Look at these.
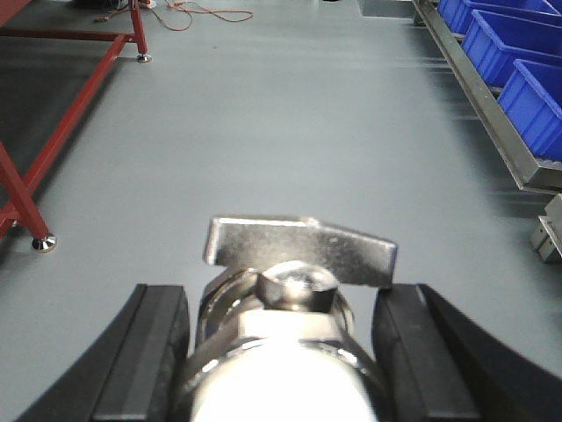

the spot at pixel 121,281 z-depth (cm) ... 135
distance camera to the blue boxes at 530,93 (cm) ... 144
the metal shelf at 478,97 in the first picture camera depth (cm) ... 170
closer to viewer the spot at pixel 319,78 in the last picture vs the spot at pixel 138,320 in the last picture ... spot at pixel 138,320 in the last picture
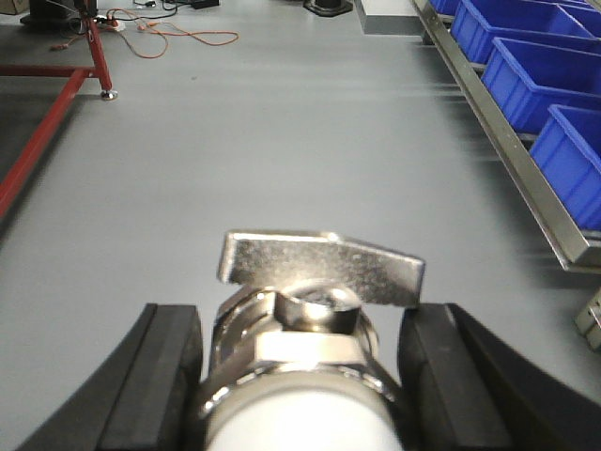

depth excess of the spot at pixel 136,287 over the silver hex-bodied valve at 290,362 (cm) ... 131
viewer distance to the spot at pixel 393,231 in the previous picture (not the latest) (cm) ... 155
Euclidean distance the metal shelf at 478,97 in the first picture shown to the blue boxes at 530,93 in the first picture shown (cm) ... 27
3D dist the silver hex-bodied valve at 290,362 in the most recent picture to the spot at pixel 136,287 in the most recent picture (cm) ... 141
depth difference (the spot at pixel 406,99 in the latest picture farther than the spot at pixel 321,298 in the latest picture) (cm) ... 212
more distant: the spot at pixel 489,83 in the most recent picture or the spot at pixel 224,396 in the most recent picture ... spot at pixel 489,83 in the most recent picture
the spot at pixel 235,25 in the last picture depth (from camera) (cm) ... 274
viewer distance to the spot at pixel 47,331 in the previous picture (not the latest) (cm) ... 123
